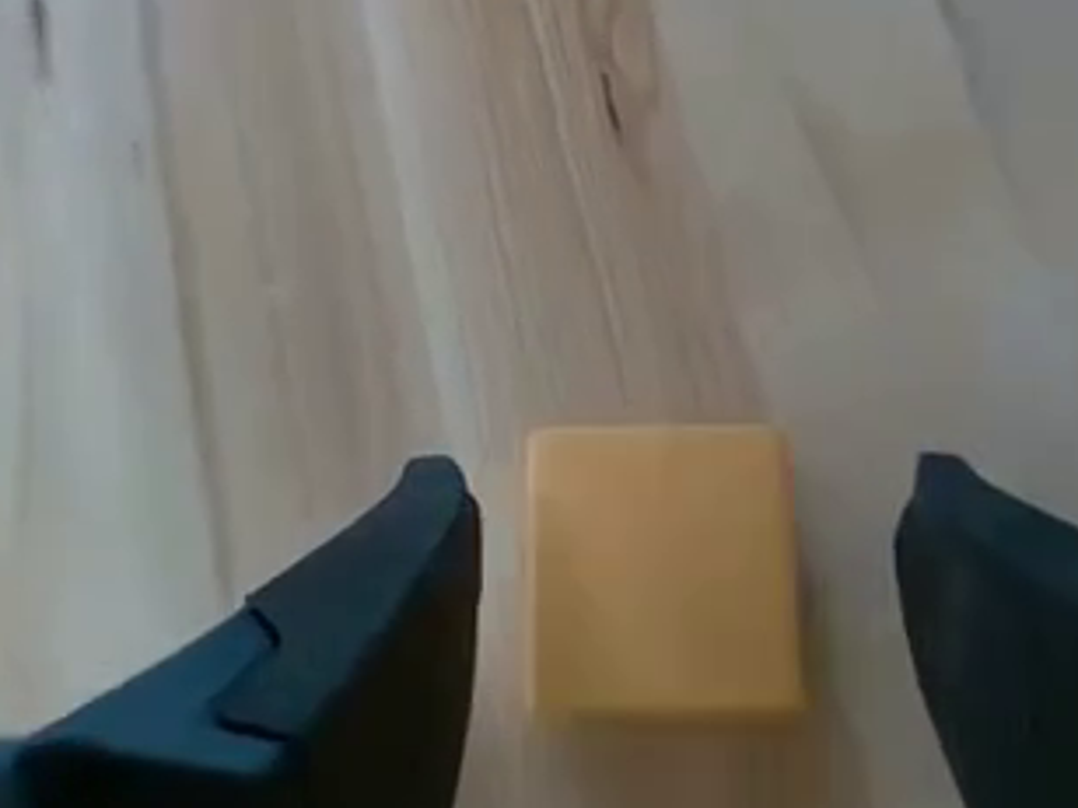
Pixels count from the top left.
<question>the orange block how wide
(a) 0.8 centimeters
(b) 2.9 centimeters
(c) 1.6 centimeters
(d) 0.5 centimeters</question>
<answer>(b)</answer>
